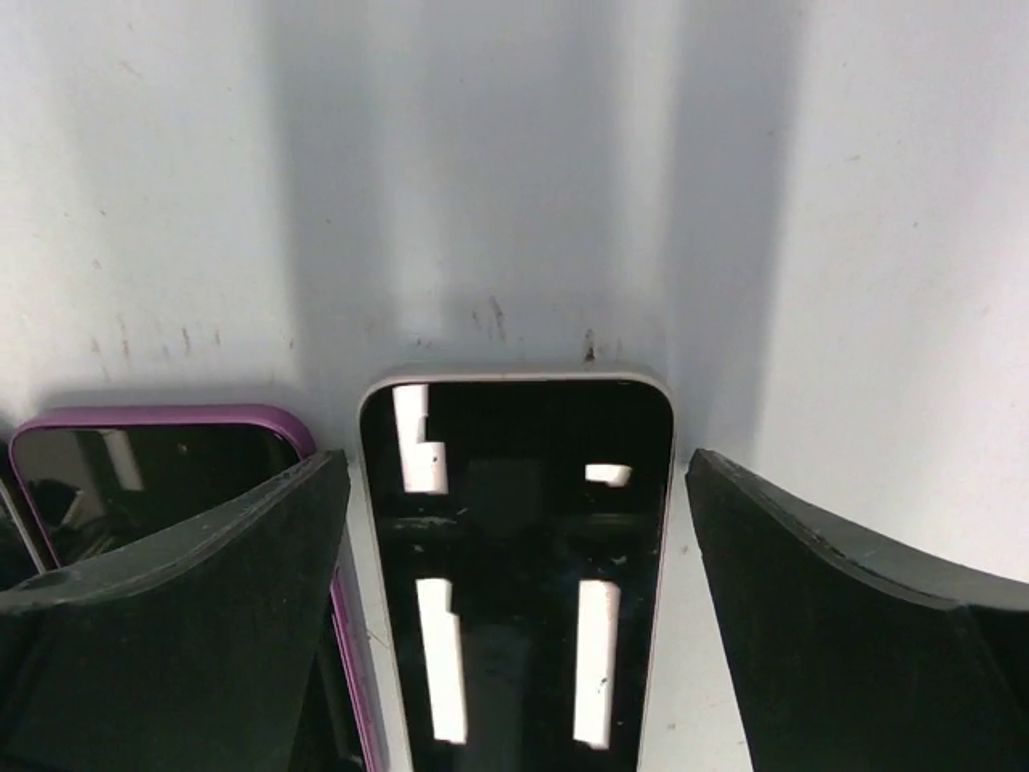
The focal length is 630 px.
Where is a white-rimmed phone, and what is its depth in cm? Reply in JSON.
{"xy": [515, 563], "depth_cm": 15.6}
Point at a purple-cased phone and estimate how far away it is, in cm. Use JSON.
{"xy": [153, 467], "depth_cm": 14.4}
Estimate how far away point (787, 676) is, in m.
0.094
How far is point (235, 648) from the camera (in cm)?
9.1
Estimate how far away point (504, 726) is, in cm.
18.3
